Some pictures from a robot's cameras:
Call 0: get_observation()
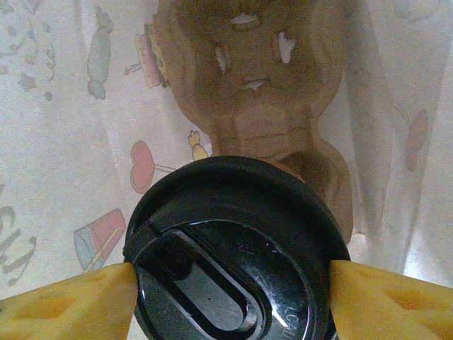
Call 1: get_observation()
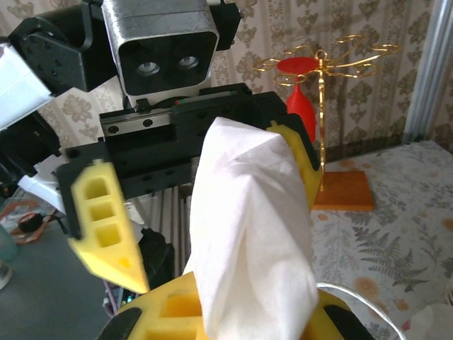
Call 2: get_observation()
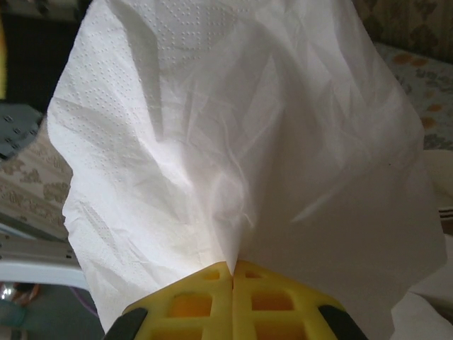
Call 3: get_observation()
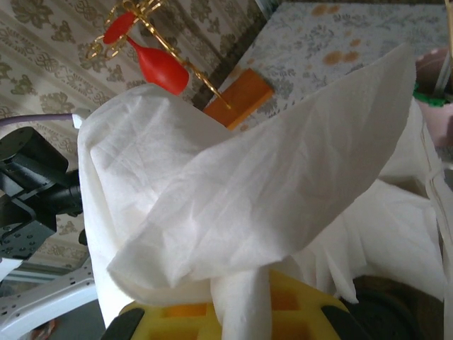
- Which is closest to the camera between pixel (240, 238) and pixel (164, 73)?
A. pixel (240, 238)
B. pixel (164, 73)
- A
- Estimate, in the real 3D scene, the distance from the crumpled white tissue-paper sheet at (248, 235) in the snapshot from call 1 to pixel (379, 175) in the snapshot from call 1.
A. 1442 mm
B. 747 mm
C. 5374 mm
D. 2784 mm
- B
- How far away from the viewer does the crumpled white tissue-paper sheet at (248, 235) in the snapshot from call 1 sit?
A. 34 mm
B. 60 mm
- B
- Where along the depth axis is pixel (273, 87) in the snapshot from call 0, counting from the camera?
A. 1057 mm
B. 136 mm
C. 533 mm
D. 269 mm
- B
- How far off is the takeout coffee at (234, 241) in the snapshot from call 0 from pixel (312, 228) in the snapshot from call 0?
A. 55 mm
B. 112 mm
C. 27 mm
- C
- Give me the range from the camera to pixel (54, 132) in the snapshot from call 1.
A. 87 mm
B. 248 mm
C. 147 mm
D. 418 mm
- D
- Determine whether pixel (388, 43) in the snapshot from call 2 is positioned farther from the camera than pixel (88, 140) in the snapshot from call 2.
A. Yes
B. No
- A
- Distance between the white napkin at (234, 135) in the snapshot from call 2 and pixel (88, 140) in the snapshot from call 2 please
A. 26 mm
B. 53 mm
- B
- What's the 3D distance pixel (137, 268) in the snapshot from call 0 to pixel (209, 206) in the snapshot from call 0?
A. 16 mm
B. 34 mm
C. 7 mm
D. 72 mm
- B
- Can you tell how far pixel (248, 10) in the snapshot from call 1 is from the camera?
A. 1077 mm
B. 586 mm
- B
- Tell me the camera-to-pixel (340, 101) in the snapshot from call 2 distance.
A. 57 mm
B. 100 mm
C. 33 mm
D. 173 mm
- B
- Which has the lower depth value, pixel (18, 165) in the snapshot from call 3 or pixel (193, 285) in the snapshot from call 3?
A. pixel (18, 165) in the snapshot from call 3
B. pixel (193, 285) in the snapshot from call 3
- B
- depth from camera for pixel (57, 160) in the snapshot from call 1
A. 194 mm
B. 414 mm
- B
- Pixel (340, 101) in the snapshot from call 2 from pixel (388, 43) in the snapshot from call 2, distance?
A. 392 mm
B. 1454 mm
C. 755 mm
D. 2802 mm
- C
